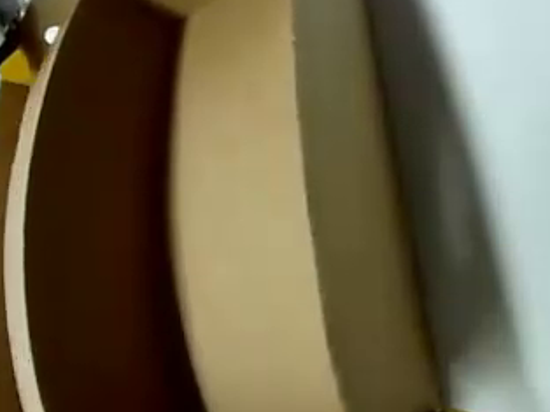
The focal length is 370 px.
closer one? the spot at 119,81 / the spot at 344,153
=> the spot at 344,153
How long would a straight line from the spot at 155,239 to the spot at 344,153 be?
=> 16.6 cm
The spot at 458,391 — depth?
=> 11.6 cm
the depth at the spot at 358,56?
=> 13.1 cm
The spot at 361,332: less than 5 cm from camera?
=> no
Give the 3D distance separating the spot at 361,332 and the spot at 458,391.
=> 7.8 cm
